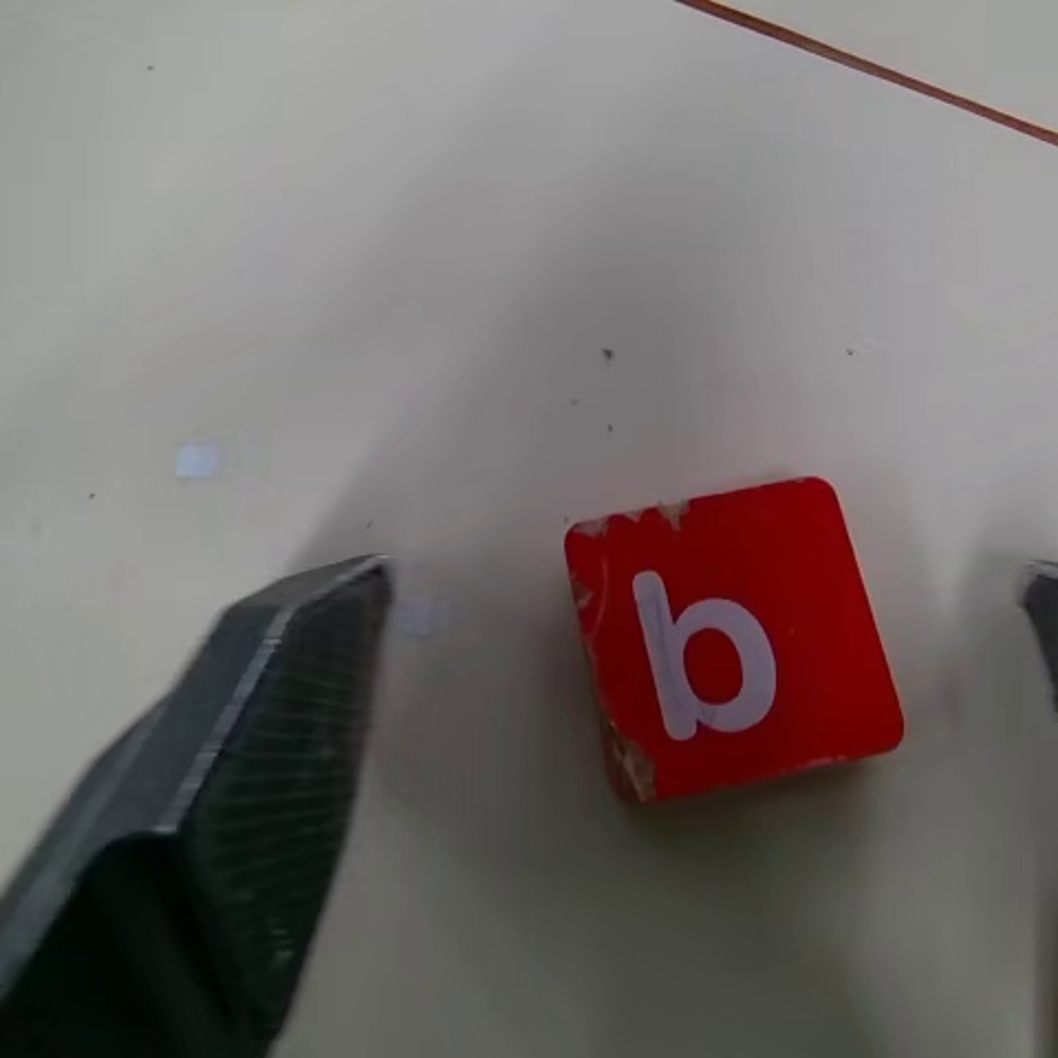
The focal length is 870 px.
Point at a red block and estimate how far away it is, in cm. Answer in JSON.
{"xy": [732, 644], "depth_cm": 9.0}
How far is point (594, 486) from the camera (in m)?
0.104
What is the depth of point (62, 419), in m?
0.106
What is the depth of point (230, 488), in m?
0.104
